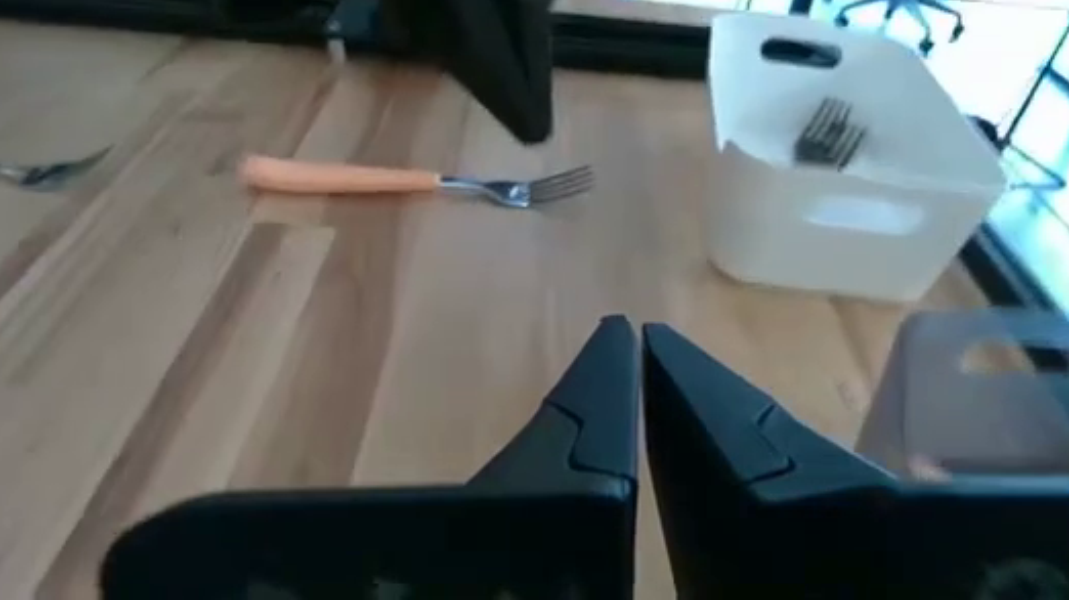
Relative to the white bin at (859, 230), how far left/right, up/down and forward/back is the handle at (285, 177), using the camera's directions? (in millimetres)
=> Left by 305 millimetres, up by 30 millimetres, forward by 48 millimetres
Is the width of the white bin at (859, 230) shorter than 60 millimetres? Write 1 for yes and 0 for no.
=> 0
